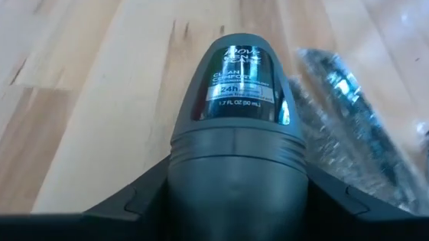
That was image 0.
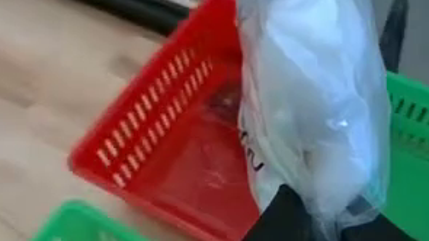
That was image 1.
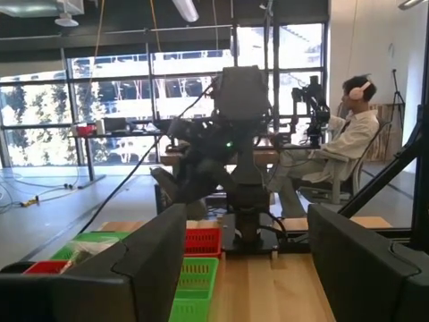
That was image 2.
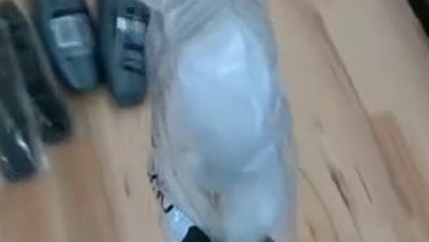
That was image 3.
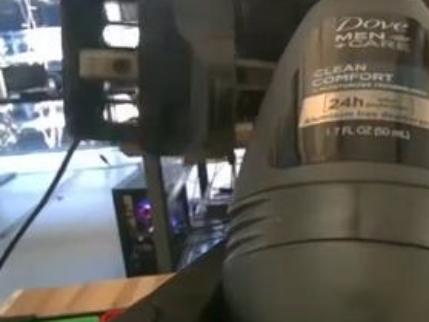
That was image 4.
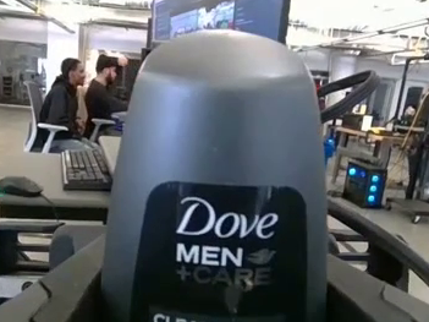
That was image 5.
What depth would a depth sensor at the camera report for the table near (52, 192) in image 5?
96.1 centimeters
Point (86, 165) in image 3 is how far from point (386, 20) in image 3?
31.3 centimeters
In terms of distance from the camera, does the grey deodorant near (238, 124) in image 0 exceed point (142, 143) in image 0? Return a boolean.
false
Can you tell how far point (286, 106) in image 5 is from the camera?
7.0 centimeters
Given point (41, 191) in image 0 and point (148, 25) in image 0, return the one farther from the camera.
point (148, 25) in image 0
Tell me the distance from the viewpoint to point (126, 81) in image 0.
14.9 centimeters
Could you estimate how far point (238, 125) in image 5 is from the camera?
6.7 centimeters
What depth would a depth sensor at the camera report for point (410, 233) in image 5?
410.9 centimeters
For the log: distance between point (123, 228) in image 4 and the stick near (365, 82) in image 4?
260.1 centimeters
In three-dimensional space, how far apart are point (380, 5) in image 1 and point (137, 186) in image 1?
149.0 centimeters
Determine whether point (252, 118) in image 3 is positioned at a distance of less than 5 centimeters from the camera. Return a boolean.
false
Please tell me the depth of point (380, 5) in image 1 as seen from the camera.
158.0 centimeters
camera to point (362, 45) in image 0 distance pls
20.1 centimeters
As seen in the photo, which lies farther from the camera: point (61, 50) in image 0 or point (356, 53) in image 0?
point (356, 53) in image 0
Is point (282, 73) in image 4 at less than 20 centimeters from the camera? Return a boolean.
true
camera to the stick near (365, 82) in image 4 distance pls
8.2 centimeters
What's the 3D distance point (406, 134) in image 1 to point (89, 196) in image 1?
20.3 centimeters
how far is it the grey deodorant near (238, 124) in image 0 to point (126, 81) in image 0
10.1 centimeters
